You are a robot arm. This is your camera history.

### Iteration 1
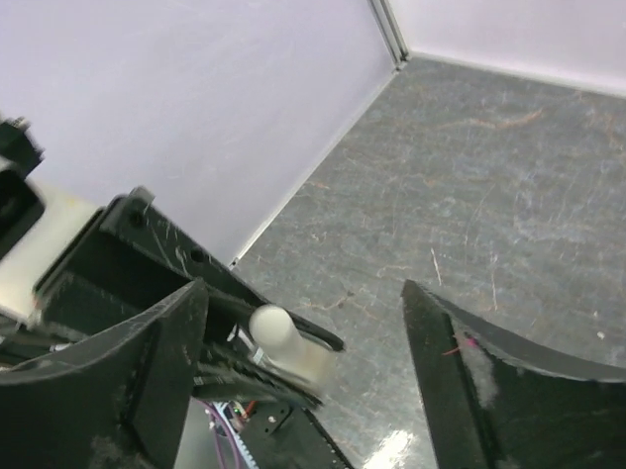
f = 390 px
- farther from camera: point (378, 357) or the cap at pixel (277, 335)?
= point (378, 357)
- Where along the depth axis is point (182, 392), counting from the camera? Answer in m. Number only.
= 0.118
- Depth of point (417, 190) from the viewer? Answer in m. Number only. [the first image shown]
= 0.722

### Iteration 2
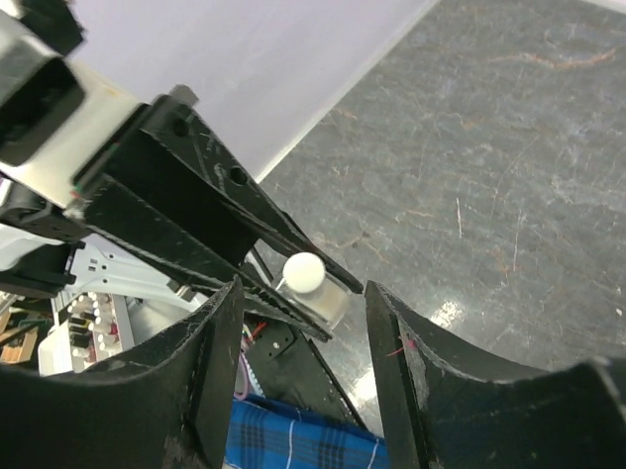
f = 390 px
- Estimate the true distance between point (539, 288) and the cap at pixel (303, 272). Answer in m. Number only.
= 0.483
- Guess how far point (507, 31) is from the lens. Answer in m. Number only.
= 0.680
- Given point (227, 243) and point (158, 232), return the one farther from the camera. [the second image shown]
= point (227, 243)
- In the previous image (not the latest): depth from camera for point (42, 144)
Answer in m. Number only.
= 0.613
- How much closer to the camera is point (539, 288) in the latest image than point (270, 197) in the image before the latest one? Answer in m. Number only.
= 0.423
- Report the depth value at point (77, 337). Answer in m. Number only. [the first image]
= 0.162
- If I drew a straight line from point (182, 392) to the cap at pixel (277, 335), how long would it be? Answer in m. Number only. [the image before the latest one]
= 0.042
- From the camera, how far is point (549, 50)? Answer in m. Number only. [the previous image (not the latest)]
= 0.667
